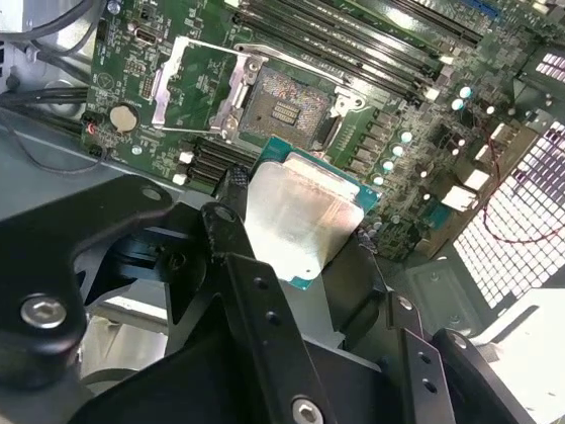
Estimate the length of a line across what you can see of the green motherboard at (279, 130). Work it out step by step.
Actual size ~ 32.0 cm
Opposite edges: (85, 130), (513, 130)
Size in pixels = 513 - 85 = 428 px
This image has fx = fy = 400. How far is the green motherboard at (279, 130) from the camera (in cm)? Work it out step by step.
Distance from the camera = focal length * actual size / size in pixels = 400 * 32.0 / 428 = 29.9 cm
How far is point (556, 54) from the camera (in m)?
0.251
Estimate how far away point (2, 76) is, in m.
0.296
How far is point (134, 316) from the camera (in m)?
0.222
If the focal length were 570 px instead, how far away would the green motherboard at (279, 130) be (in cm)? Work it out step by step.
Distance from the camera = focal length * actual size / size in pixels = 570 * 32.0 / 428 = 42.6 cm
